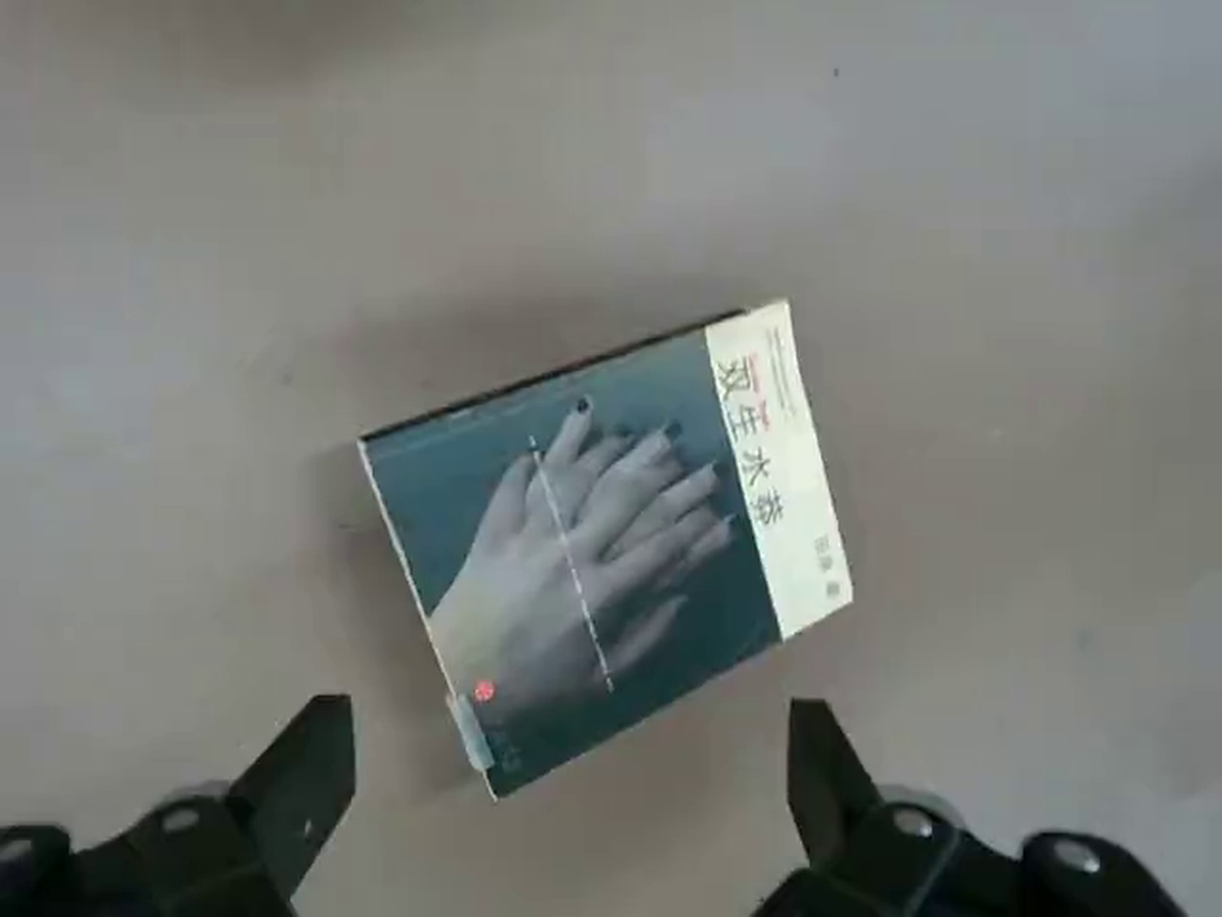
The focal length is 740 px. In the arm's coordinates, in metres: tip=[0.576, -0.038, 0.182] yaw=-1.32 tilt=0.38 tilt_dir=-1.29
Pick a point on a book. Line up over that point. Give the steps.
Book: at (613, 526)
Spot straight below the gripper: (456, 552)
Error right in the image ≈ 0.071 m
Error up in the image ≈ 0.004 m
Image right, in the arm's axes = (cos(yaw), sin(yaw)) = (cos(-1.32), sin(-1.32)) = (0.248, -0.969)
Image up, in the arm's axes = (-sin(yaw), cos(yaw)) = (0.969, 0.248)
Move = error right × image right + error up × image up = 0.071 × (0.248, -0.969) + 0.004 × (0.969, 0.248) = (0.021, -0.068) m
New position = tip + move = (0.576, -0.038) + (0.021, -0.068) = (0.597, -0.106) m
Distance to move = √(0.021² + (-0.068)²) = 0.071 m
Lined up before moving (within 0.02 m)? 0.071 ≥ 0.02, so no
